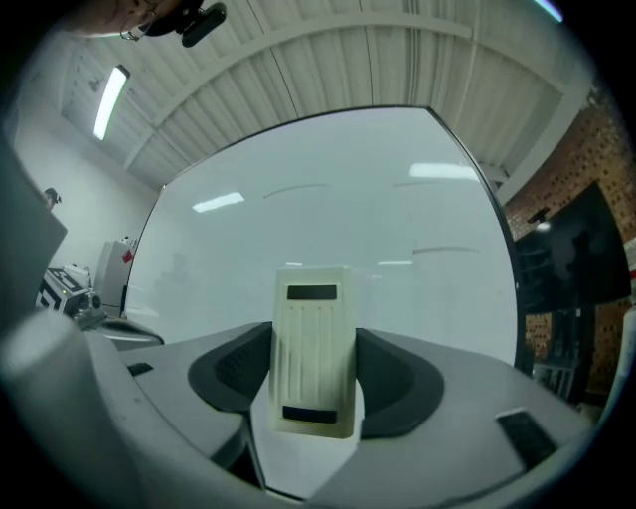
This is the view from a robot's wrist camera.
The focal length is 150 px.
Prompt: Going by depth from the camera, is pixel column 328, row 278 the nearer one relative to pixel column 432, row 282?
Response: yes

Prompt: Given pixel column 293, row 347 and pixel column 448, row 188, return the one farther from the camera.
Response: pixel column 448, row 188

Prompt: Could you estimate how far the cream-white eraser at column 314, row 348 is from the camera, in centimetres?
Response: 8.0 cm

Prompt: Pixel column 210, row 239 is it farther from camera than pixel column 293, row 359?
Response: yes

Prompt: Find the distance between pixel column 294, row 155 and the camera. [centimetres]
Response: 26.4 cm

